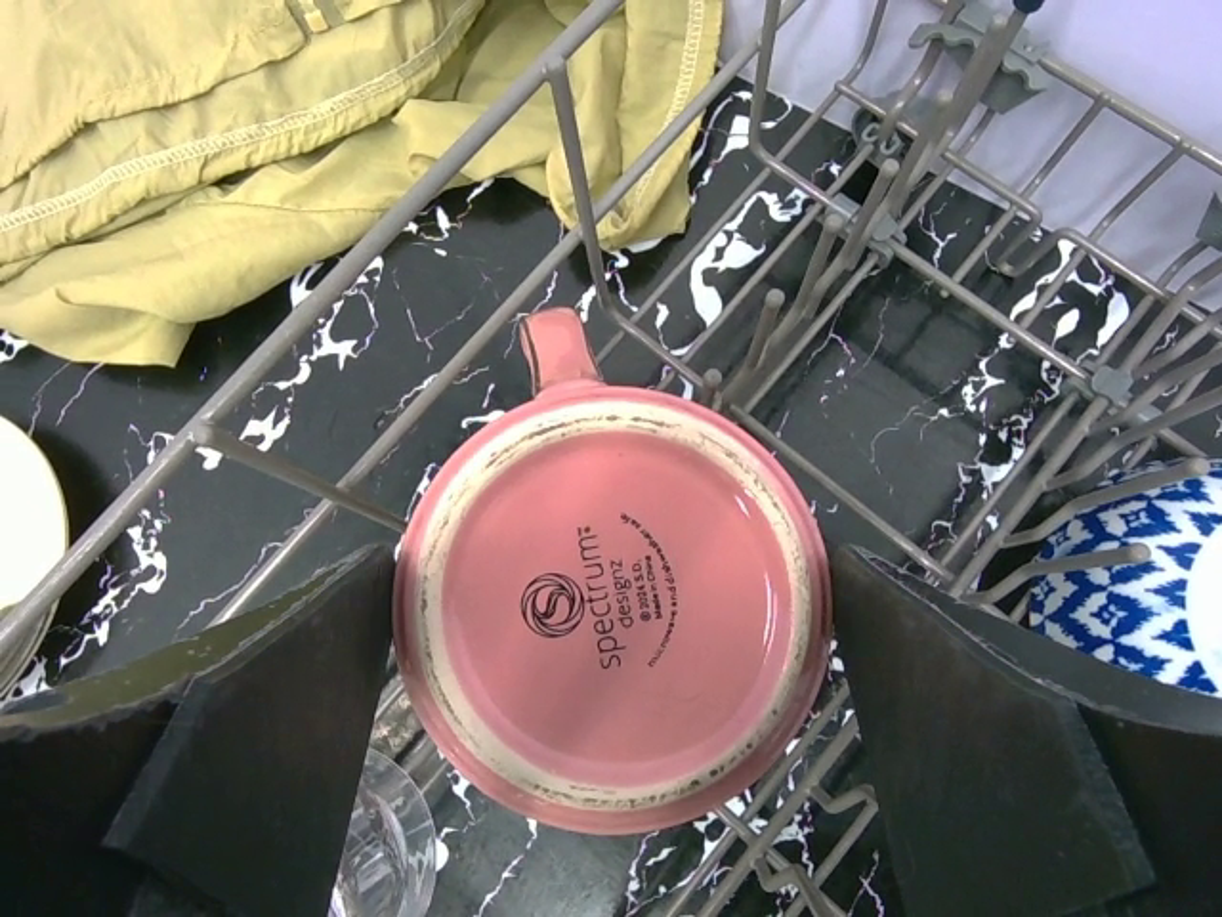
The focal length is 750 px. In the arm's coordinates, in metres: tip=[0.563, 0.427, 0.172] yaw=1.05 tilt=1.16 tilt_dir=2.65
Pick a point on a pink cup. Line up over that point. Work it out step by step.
Pink cup: at (613, 597)
Where the gripper would land: (609, 564)
Error right in the picture ≈ 0.001 m
Error up in the picture ≈ -0.008 m
Picture right, in the arm's axes = (cos(yaw), sin(yaw)) = (cos(1.05), sin(1.05)) = (0.498, 0.867)
Picture up, in the arm's axes = (-sin(yaw), cos(yaw)) = (-0.867, 0.498)
Move = error right × picture right + error up × picture up = 0.001 × (0.498, 0.867) + (-0.008) × (-0.867, 0.498) = (0.007, -0.003) m
New position = tip + move = (0.563, 0.427) + (0.007, -0.003) = (0.570, 0.424) m
Distance to move = √(0.007² + (-0.003)²) = 0.008 m
Lined up before moving (within 0.02 m)? 0.008 < 0.02, so yes
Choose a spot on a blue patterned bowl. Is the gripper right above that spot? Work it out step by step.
Blue patterned bowl: at (1148, 619)
Where the gripper would land: (609, 564)
Error right in the picture ≈ 0.143 m
Error up in the picture ≈ -0.008 m
Picture right, in the arm's axes = (cos(yaw), sin(yaw)) = (cos(1.05), sin(1.05)) = (0.498, 0.867)
Picture up, in the arm's axes = (-sin(yaw), cos(yaw)) = (-0.867, 0.498)
Move = error right × picture right + error up × picture up = 0.143 × (0.498, 0.867) + (-0.008) × (-0.867, 0.498) = (0.078, 0.120) m
New position = tip + move = (0.563, 0.427) + (0.078, 0.120) = (0.641, 0.547) m
Distance to move = √(0.078² + 0.120²) = 0.143 m
Lined up (within 0.02 m)? 0.143 ≥ 0.02, so no
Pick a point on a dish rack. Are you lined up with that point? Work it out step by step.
Dish rack: at (1110, 405)
Where the gripper would land: (609, 564)
Error right in the picture ≈ 0.163 m
Error up in the picture ≈ 0.067 m
Picture right, in the arm's axes = (cos(yaw), sin(yaw)) = (cos(1.05), sin(1.05)) = (0.498, 0.867)
Picture up, in the arm's axes = (-sin(yaw), cos(yaw)) = (-0.867, 0.498)
Move = error right × picture right + error up × picture up = 0.163 × (0.498, 0.867) + 0.067 × (-0.867, 0.498) = (0.023, 0.175) m
New position = tip + move = (0.563, 0.427) + (0.023, 0.175) = (0.586, 0.602) m
Distance to move = √(0.023² + 0.175²) = 0.177 m
Lined up (within 0.02 m)? 0.177 ≥ 0.02, so no
